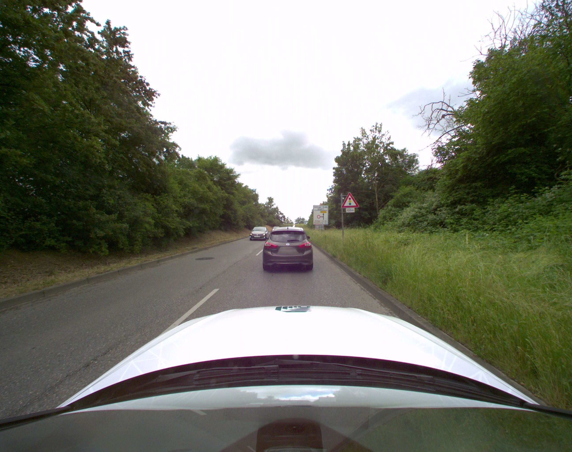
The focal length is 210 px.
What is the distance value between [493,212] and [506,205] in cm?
94

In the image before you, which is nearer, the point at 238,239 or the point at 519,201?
the point at 519,201

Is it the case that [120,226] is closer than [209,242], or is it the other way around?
[120,226]

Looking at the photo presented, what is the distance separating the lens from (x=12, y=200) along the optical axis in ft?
19.7

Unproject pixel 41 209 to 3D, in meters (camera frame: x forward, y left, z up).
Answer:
(7.02, 8.16, 0.50)

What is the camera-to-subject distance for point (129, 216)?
9411 millimetres

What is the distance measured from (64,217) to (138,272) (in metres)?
3.25

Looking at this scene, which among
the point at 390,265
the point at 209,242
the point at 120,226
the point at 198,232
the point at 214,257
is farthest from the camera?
the point at 198,232

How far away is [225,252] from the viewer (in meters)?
12.2

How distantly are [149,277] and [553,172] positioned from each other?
16.8m

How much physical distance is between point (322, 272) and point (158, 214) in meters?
9.12

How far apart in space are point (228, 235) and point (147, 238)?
50.1 ft

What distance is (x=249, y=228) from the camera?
42.5m

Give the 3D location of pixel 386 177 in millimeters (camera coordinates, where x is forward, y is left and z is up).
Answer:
(29660, -13337, 6489)

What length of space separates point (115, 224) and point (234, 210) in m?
18.9

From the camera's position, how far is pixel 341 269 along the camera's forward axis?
742 cm

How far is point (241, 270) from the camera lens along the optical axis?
7503 millimetres

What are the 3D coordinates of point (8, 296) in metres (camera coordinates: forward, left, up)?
(4.29, 5.63, -1.42)

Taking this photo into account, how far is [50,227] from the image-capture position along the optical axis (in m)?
6.81

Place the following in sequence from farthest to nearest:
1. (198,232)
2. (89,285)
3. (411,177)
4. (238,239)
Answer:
(411,177)
(238,239)
(198,232)
(89,285)

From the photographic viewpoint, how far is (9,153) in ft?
15.7

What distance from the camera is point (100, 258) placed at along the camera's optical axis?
825 cm
